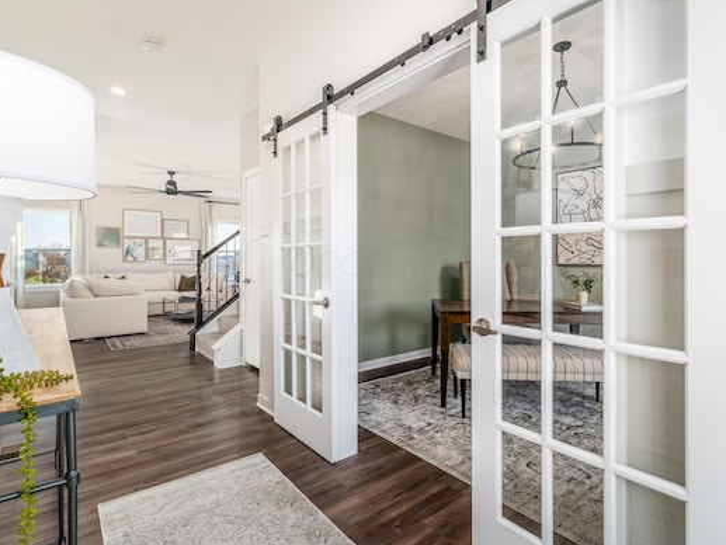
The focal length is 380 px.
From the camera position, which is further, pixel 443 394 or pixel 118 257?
pixel 118 257

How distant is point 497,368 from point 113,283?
20.1 feet

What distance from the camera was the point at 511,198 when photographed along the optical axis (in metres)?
1.32

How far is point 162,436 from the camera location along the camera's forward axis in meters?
2.65

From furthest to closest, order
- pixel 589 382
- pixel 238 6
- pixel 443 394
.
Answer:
1. pixel 443 394
2. pixel 238 6
3. pixel 589 382

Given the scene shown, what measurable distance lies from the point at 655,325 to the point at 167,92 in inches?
160

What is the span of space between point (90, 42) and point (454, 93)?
9.37 feet

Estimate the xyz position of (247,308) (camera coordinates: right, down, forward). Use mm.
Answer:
(-1251, 386, 4283)

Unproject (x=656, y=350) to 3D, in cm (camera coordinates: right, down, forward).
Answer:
(79, 21, 100)

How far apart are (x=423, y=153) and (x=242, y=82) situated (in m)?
2.05

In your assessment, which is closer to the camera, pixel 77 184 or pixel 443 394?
pixel 77 184

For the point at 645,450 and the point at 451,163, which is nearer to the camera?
the point at 645,450

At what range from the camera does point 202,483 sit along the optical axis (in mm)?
2083

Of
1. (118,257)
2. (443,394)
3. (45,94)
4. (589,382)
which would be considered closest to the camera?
(45,94)

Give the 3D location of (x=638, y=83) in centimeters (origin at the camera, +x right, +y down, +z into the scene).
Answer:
(77, -53, 102)

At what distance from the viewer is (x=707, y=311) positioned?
0.89 metres

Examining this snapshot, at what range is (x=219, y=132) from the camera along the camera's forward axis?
4833mm

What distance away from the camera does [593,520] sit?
112cm

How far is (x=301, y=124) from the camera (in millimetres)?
2422

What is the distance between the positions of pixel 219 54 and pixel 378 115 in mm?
1666

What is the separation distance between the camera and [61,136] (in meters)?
1.01

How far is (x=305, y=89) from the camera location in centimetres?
244

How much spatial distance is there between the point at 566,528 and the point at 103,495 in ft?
6.94
